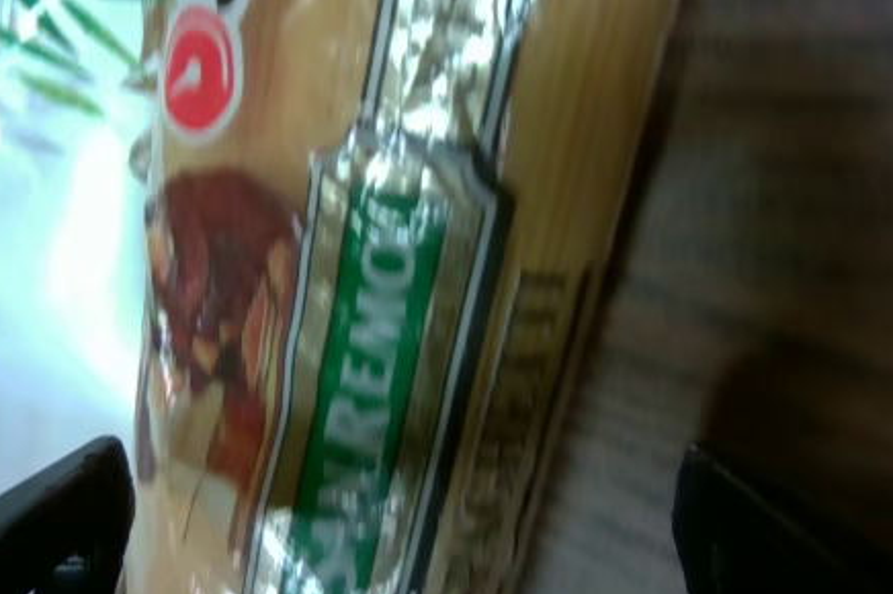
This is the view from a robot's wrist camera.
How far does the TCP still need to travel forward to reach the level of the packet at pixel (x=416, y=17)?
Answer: 14 mm
